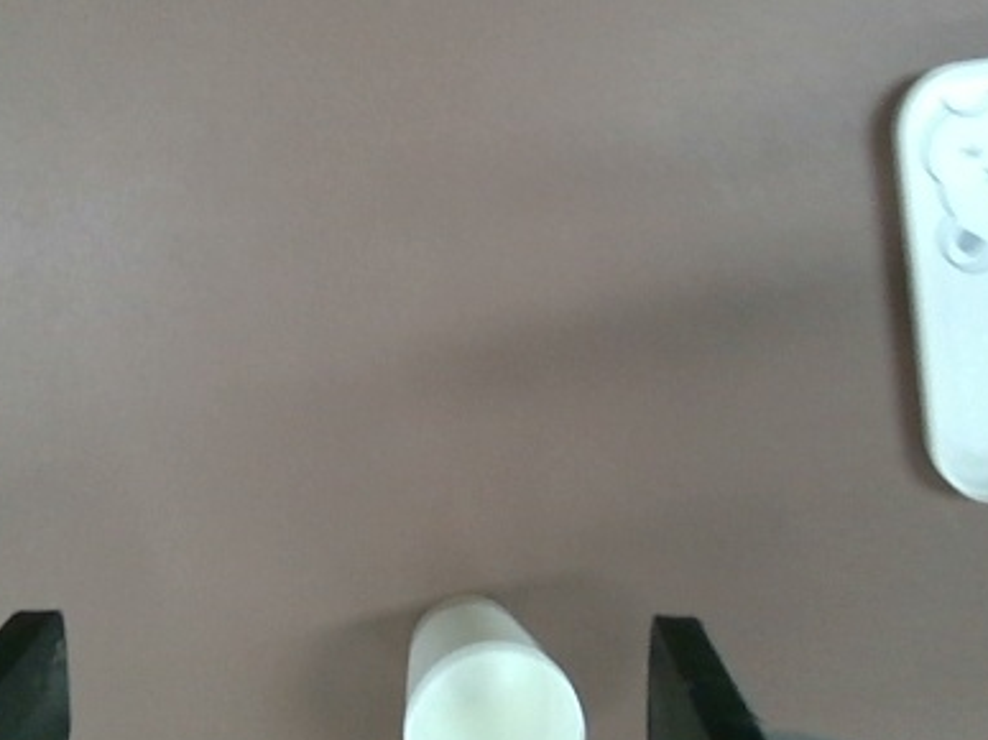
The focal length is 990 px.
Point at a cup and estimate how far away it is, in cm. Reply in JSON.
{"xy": [494, 710], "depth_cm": 41.7}
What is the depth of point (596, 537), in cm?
49.6
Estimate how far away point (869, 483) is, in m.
0.51
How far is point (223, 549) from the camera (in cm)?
47.9
